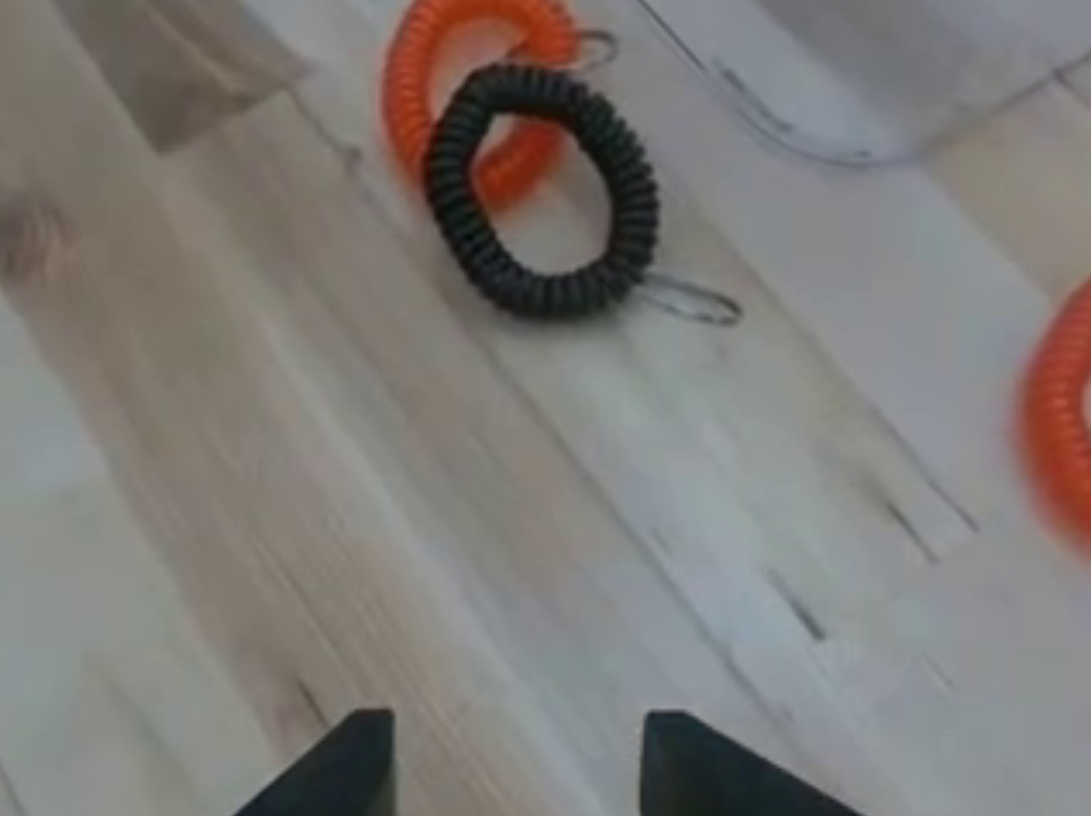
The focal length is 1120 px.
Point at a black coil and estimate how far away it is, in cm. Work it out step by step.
Pixel: (535, 91)
Edges: (481, 69), (603, 313)
Size in the image = √((603 - 481)² + (313 - 69)²) = 273 px
Real size ≈ 5.5 cm
Depth = focal length × real size / size in the image = 1120 × 5.5 / 273 = 22.6 cm
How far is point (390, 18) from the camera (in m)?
0.254
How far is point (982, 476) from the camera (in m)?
0.210
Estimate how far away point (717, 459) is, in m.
0.214
